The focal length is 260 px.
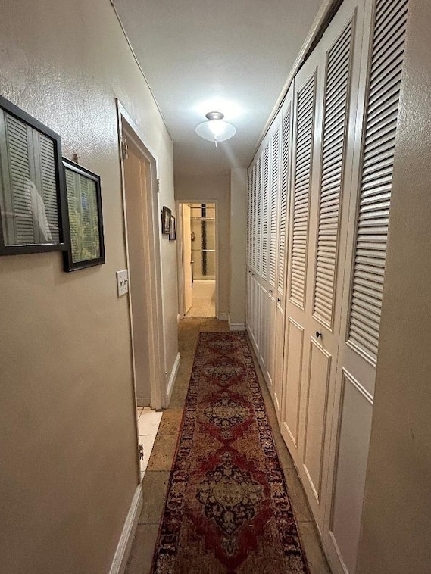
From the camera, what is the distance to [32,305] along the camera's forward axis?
604 millimetres

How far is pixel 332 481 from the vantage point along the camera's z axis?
113cm

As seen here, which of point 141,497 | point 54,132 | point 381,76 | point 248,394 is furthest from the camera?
point 248,394

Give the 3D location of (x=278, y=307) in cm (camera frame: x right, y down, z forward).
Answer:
(49, 15, 201)

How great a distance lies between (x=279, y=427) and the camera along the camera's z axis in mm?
1914

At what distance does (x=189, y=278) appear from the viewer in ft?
16.5

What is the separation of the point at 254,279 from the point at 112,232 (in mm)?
2289

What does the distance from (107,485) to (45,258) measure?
0.92m

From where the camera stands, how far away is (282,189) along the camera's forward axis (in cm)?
183

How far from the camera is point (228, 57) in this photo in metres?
1.35

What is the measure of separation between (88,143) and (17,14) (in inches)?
14.0

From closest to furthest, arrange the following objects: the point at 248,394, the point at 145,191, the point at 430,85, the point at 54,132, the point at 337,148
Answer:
the point at 430,85, the point at 54,132, the point at 337,148, the point at 145,191, the point at 248,394

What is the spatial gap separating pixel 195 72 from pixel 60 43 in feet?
3.47

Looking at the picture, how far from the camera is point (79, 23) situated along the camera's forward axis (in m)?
0.78

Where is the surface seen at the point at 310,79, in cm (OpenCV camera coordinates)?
(50, -109, 128)

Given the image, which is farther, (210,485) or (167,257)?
(167,257)

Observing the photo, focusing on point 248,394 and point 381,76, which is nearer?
point 381,76

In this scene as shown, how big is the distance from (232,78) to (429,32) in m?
1.34

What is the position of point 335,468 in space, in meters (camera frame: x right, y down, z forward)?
(0.50, 0.75, 1.11)

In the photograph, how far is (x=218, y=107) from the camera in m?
1.93

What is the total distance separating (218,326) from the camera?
4.16m

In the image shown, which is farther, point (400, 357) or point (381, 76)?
point (381, 76)

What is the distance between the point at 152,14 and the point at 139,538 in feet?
8.02
